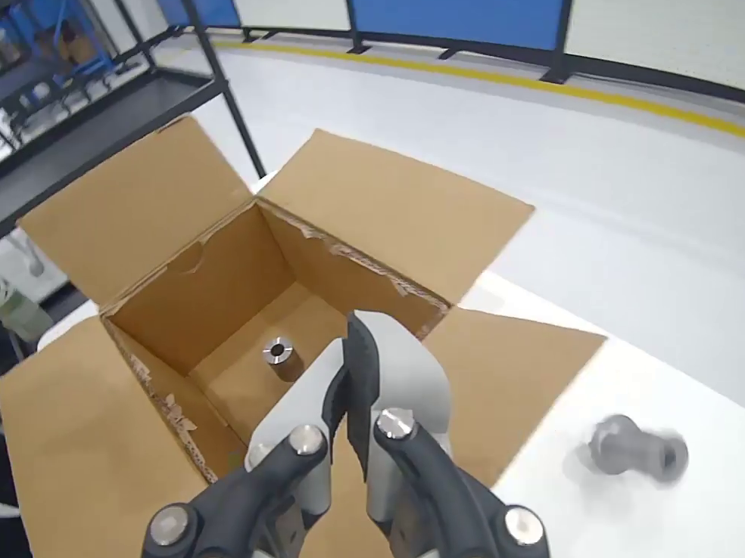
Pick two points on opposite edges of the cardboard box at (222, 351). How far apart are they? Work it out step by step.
Physical size: about 49.8 cm
Edge pixels: (8, 446), (528, 216)
Size in pixels = sqrt((528 - 8)^2 + (446 - 216)^2) = 569 px
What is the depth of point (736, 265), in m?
1.14
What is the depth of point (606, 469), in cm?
33.8
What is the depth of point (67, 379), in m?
0.33
